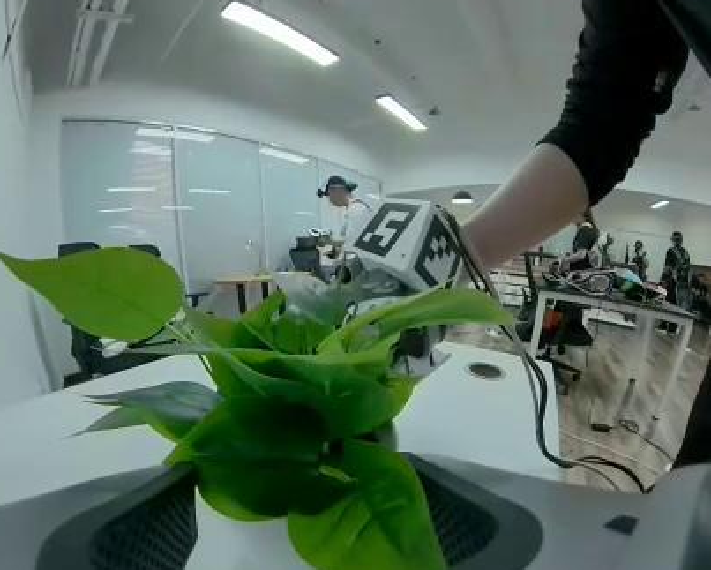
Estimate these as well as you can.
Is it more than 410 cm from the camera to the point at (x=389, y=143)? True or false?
true
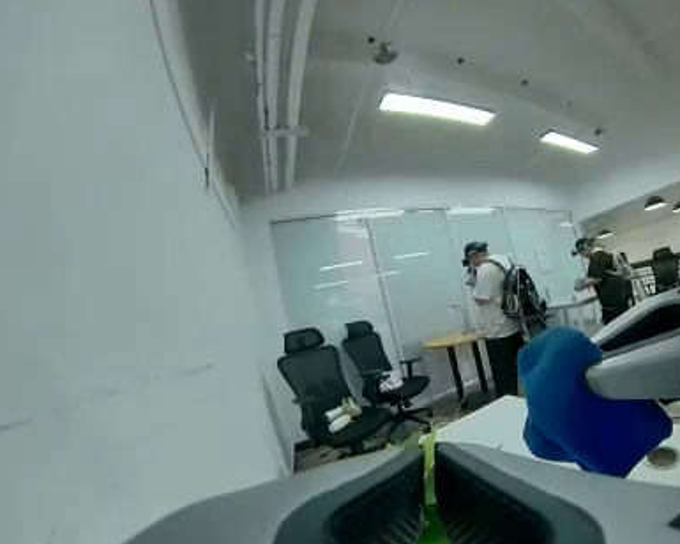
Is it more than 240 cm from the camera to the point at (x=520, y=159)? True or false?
true
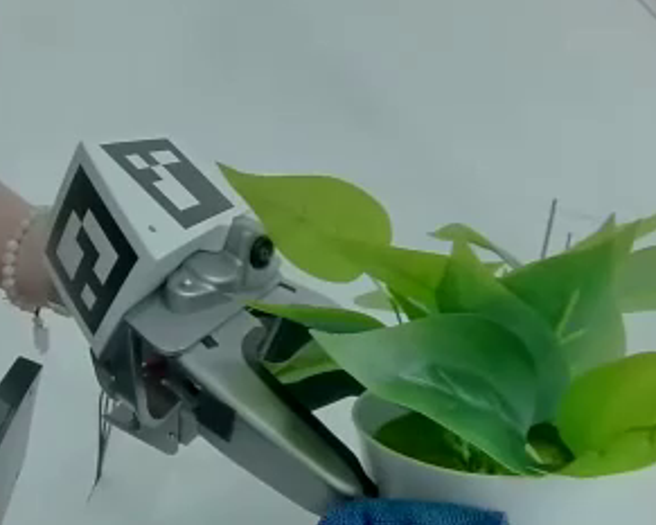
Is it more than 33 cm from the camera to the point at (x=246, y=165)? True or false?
true
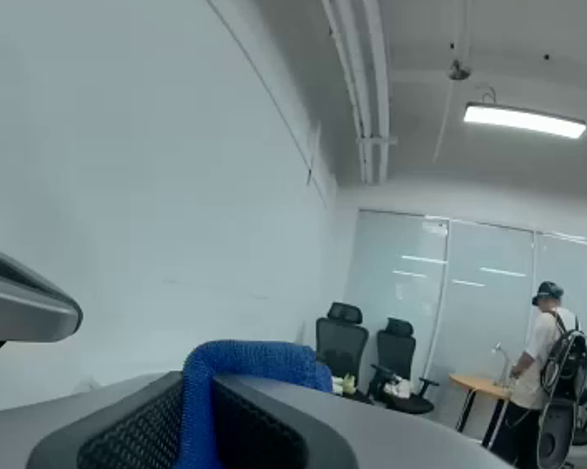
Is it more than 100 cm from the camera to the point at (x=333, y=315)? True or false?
true
